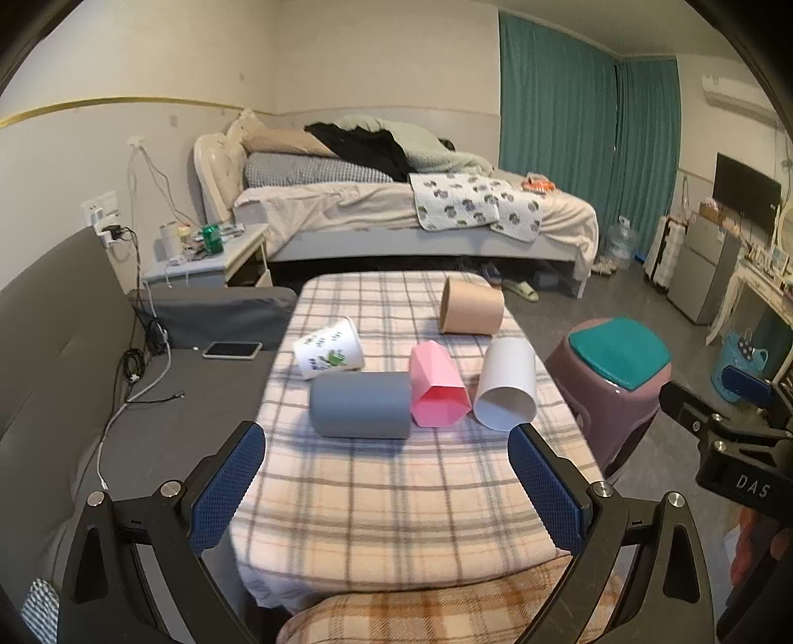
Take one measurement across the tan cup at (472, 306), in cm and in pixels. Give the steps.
Real size ≈ 7.6 cm
Opposite edges: (469, 333), (475, 284)
Apparent size = √((475 - 469)² + (333 - 284)²) = 49 px
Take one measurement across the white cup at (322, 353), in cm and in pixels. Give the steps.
Real size ≈ 8.2 cm
Opposite edges: (298, 364), (359, 339)
Apparent size = √((359 - 298)² + (364 - 339)²) = 66 px
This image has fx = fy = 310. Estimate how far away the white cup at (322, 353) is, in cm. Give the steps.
Depth = focal length · real size / apparent size = 310 · 8.2 / 66 = 38.5 cm
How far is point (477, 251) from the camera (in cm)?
145.1
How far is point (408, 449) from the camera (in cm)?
31.2
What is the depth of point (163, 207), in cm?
93.2
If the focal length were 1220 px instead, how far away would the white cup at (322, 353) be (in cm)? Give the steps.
Depth = focal length · real size / apparent size = 1220 · 8.2 / 66 = 151.6 cm
